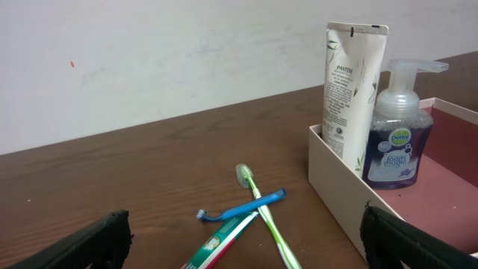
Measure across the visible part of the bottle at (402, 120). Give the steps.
Real size: about 16.2 cm
Opposite edges: (384, 188), (418, 60)
Size in pixels = sqrt((418 - 384)^2 + (188 - 60)^2) = 132 px
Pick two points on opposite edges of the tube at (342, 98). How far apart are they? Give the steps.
Real size: about 5.3 cm
Opposite edges: (324, 97), (374, 101)
Size in pixels = sqrt((374 - 324)^2 + (101 - 97)^2) = 50 px
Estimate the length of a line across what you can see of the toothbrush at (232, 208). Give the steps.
Real size: about 11.7 cm
Opposite edges: (197, 218), (284, 196)
Size in pixels = sqrt((284 - 197)^2 + (218 - 196)^2) = 90 px
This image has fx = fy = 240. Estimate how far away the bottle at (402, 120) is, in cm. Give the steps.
Depth = focal length * real size / size in pixels = 240 * 16.2 / 132 = 29.5 cm
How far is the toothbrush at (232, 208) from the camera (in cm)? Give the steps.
Depth = focal length * real size / size in pixels = 240 * 11.7 / 90 = 31.2 cm
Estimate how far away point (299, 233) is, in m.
0.287
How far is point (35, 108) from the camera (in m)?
0.539
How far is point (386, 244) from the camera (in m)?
0.070
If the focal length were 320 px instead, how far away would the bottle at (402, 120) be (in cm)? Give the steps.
Depth = focal length * real size / size in pixels = 320 * 16.2 / 132 = 39.3 cm
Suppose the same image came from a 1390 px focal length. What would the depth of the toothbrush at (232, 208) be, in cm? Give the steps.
Depth = focal length * real size / size in pixels = 1390 * 11.7 / 90 = 180.7 cm
